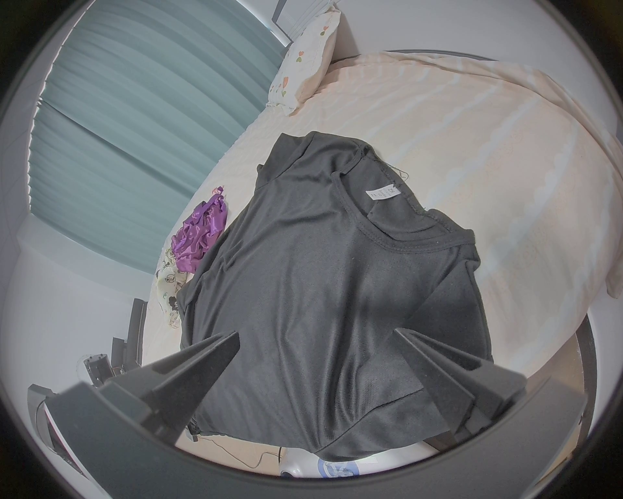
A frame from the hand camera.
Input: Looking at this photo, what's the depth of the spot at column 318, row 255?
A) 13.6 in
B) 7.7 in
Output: B) 7.7 in
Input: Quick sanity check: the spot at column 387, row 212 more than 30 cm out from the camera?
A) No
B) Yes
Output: A) No
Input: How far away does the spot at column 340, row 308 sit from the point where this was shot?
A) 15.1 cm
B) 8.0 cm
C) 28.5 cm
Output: A) 15.1 cm
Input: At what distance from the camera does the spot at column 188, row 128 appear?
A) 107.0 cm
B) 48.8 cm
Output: A) 107.0 cm
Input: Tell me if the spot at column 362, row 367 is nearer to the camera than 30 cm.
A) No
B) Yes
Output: B) Yes
